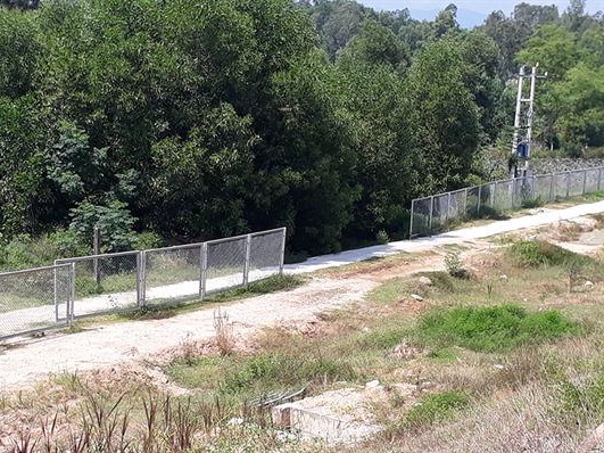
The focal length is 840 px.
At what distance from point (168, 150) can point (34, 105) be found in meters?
4.20

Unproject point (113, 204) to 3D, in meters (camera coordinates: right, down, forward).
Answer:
(-4.66, -0.55, 20.87)

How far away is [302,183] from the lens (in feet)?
78.3

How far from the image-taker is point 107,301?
1605 centimetres

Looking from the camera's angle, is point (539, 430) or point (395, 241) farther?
point (395, 241)

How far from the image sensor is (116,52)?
22139 mm

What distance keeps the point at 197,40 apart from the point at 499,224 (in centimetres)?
1677

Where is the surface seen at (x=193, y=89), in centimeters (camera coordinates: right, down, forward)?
(-291, -369, 2275)

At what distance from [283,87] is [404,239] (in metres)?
8.65

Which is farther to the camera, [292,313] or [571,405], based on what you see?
[292,313]

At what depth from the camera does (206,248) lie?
17575mm

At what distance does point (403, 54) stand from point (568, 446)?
4792cm

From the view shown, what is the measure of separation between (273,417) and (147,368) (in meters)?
3.41

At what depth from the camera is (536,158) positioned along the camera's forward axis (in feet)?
228

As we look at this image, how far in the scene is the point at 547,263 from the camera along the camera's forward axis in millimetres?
25908

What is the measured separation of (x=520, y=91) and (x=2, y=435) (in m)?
34.4

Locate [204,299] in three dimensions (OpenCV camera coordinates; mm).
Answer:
(-2100, 1575, 18138)

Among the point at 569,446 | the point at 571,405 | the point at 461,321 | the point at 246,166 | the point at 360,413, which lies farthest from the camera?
the point at 246,166

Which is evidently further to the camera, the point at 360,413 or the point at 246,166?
the point at 246,166

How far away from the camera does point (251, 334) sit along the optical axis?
15412 millimetres

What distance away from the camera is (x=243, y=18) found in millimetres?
22838

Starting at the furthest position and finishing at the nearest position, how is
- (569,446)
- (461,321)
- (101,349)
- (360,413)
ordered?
(461,321) > (101,349) > (360,413) > (569,446)

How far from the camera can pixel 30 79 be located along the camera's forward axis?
24439mm
